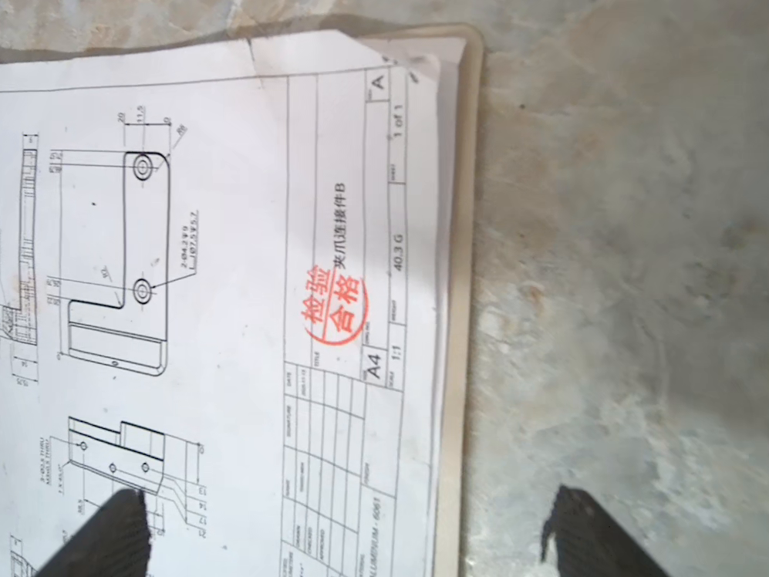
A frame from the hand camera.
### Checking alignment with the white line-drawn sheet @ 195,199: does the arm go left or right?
In this image, the white line-drawn sheet @ 195,199 sits on the gripper's left.

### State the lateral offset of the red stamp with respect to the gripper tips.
The horizontal offset in the image from the tool tip to the red stamp is 0.002 m left.

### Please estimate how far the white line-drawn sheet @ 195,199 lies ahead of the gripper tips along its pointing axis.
Along the gripper's pointing direction, the white line-drawn sheet @ 195,199 lies ahead of the fingertips by 0.096 m.

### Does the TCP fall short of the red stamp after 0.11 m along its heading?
no

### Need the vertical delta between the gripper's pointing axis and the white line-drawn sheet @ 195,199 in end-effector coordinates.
In the gripper frame, the vertical correction needed to align with the white line-drawn sheet @ 195,199 is 0.015 m up.

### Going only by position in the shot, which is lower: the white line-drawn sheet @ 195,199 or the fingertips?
The fingertips are lower in the shot.

